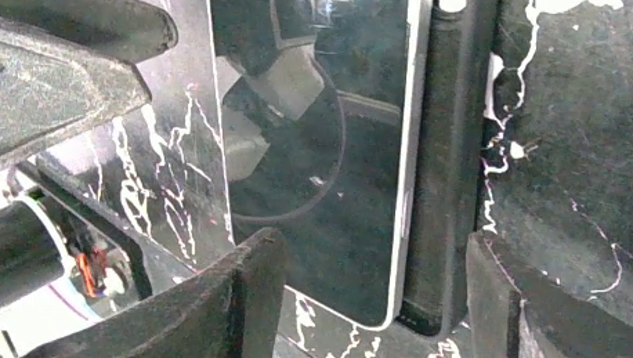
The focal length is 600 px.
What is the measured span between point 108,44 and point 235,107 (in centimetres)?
5.5

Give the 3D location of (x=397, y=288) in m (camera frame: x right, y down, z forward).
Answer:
(0.026, 0.035, 0.190)

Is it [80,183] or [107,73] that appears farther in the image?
[80,183]

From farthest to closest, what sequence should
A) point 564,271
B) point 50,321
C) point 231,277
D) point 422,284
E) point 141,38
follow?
point 50,321 > point 141,38 > point 422,284 > point 564,271 > point 231,277

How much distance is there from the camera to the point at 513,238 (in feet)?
0.540

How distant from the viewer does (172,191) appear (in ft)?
1.021

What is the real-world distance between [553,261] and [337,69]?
7.9cm

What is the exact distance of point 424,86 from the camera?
156mm

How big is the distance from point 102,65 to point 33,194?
1.017ft

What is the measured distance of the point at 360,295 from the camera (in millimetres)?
200

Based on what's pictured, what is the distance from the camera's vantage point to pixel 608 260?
14.5cm

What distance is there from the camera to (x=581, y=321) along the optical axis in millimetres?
81

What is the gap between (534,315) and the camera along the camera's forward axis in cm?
8.4

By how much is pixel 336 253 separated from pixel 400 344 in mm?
56

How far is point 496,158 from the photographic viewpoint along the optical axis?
0.516 ft

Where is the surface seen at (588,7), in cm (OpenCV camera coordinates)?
(5.9, -3.7, 12.2)

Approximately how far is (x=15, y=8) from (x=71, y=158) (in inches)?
7.63

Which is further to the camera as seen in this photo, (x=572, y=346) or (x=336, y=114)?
(x=336, y=114)

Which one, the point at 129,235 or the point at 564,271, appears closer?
the point at 564,271

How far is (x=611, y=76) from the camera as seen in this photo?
0.125 metres

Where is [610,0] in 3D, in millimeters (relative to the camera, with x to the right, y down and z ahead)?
(62, -38, 118)

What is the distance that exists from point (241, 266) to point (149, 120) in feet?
0.642

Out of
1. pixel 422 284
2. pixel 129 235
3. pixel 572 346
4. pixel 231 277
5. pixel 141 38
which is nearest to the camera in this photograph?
pixel 572 346
